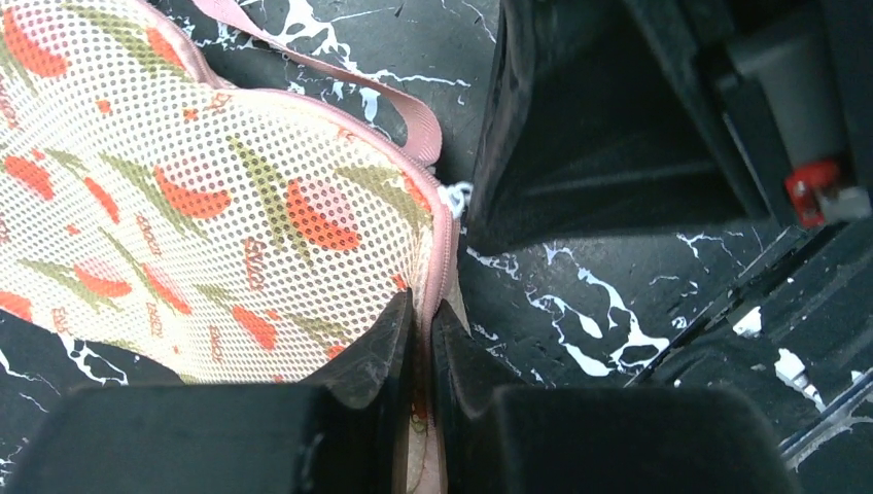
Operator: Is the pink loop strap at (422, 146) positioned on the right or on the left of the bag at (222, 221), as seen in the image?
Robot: right
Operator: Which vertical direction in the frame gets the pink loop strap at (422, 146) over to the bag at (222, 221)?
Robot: down
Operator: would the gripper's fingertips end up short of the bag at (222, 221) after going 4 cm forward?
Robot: no
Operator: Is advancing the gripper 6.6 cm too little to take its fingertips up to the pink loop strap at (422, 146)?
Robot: yes
